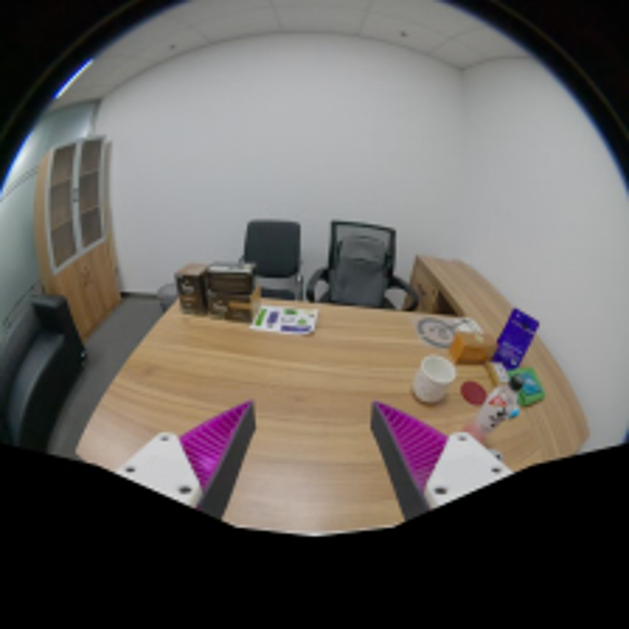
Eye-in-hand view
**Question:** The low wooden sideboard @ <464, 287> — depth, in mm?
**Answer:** about 1129 mm

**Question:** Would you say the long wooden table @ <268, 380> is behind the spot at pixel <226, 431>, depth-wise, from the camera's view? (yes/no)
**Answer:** yes

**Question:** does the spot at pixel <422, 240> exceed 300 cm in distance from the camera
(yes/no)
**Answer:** no

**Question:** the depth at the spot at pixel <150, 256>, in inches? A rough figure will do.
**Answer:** about 73 in

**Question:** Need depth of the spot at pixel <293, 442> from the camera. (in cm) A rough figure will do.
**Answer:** about 43 cm

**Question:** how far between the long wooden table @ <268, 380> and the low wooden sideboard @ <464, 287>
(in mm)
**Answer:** about 1111 mm

